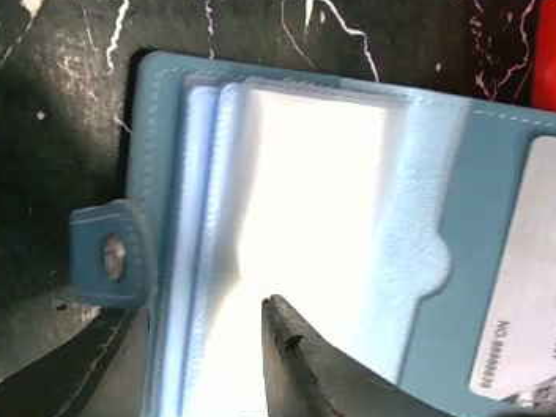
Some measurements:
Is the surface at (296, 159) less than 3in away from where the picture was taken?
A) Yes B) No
B)

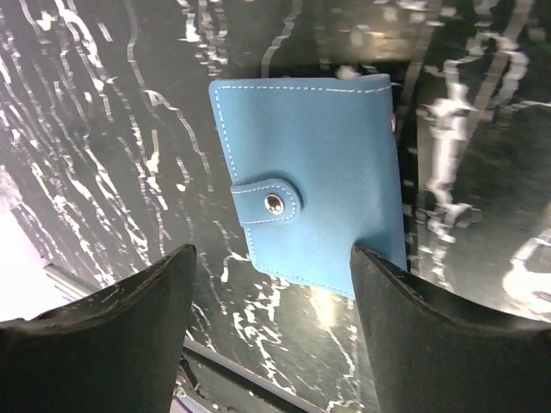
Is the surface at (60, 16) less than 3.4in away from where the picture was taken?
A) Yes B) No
B)

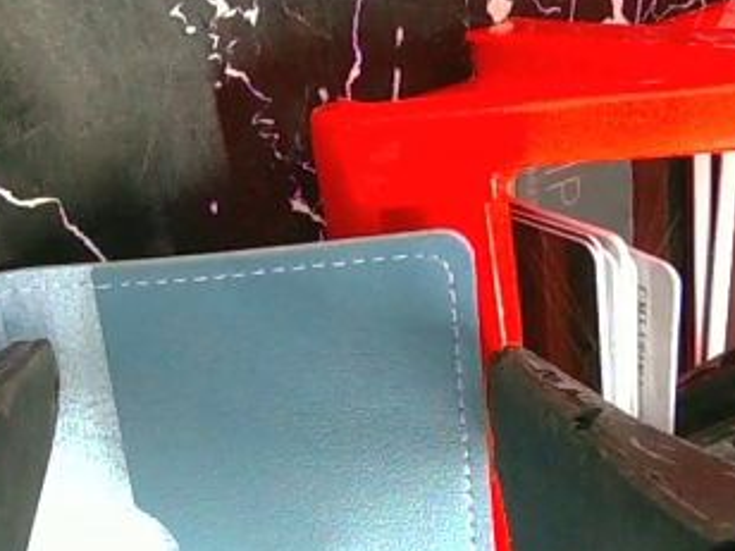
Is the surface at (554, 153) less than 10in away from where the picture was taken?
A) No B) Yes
B)

